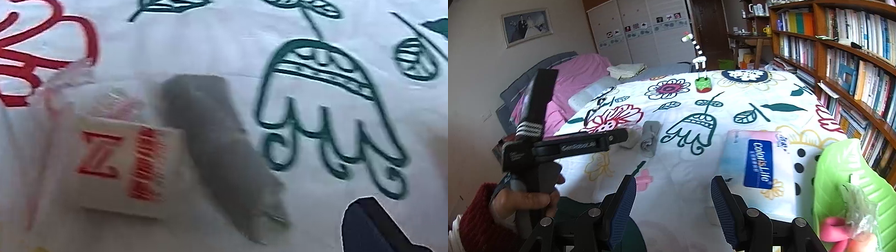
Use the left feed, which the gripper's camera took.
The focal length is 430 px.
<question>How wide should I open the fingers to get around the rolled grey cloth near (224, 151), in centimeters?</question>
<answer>3 centimeters</answer>
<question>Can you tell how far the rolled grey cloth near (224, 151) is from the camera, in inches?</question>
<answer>7 inches</answer>
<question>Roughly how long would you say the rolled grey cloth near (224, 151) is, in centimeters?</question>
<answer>9 centimeters</answer>
